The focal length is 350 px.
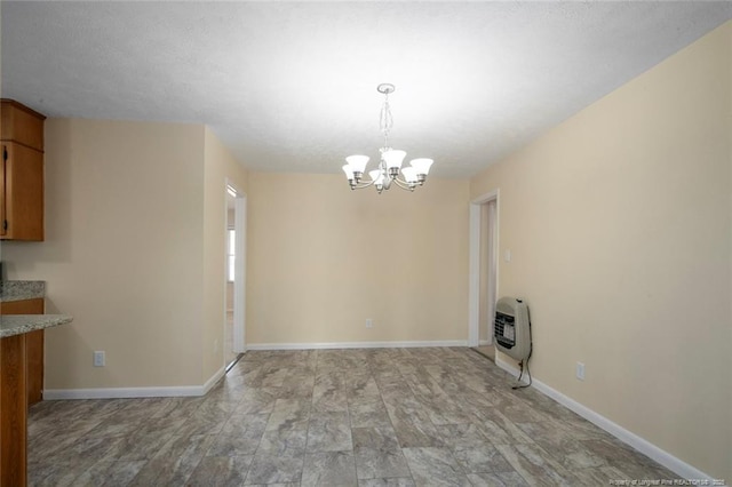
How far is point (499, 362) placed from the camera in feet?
13.5

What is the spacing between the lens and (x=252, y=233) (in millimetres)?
4785

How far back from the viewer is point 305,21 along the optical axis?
5.69 ft

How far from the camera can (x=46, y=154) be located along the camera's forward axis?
3041mm

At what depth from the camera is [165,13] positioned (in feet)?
5.56

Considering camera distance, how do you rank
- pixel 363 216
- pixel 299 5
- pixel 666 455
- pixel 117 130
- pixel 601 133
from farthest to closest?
pixel 363 216 > pixel 117 130 > pixel 601 133 > pixel 666 455 > pixel 299 5

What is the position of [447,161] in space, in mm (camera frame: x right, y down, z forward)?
(1009, -1009, 4270)

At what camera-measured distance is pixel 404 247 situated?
16.5 feet

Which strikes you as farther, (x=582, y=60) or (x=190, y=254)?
(x=190, y=254)

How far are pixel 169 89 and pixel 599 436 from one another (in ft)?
12.9

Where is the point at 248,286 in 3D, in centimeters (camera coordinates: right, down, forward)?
(-161, 59, 474)

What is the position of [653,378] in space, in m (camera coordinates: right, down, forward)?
(1.79, 0.84, 2.15)

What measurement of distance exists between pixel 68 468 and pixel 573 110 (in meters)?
4.25

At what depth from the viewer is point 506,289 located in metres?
4.04

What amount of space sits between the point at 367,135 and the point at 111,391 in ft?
10.7

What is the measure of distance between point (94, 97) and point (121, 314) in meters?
1.80

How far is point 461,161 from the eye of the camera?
14.0 feet

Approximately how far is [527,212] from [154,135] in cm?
369

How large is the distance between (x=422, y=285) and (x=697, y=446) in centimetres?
335

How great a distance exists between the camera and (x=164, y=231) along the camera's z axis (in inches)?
123

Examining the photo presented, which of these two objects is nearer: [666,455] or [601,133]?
[666,455]

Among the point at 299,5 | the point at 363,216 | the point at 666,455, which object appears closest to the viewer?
the point at 299,5

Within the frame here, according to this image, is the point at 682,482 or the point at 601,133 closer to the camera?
the point at 682,482
